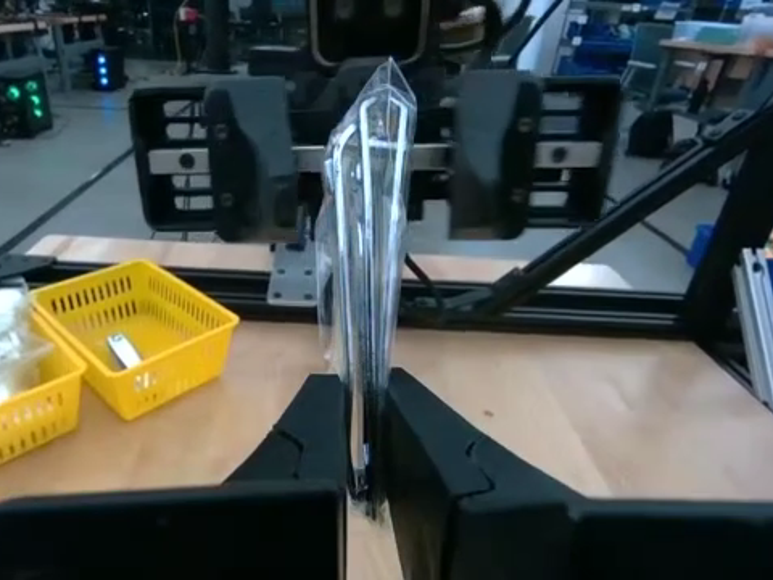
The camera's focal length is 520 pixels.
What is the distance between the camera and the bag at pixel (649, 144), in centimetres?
about 427.2 cm
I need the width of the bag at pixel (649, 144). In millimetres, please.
about 343 mm
